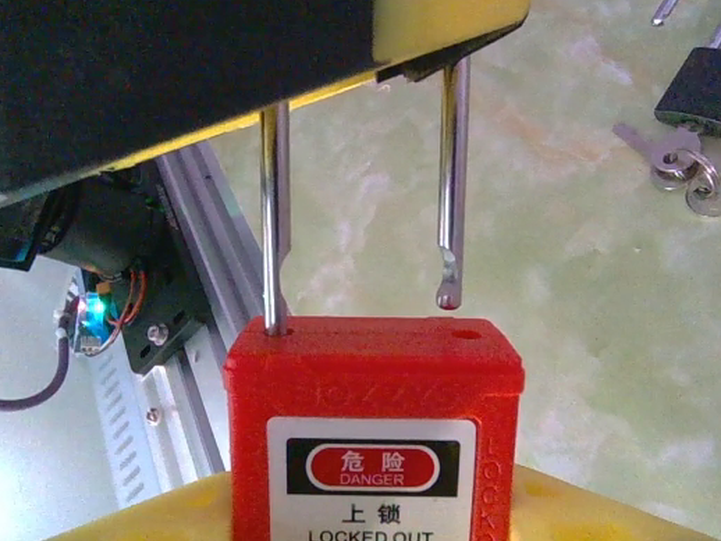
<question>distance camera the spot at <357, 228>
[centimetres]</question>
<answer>28.7 cm</answer>
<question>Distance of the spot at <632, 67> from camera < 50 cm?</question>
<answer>Yes</answer>
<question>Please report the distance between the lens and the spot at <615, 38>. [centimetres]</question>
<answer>23.6 cm</answer>
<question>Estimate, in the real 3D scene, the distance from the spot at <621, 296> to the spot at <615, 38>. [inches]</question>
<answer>4.6 in</answer>
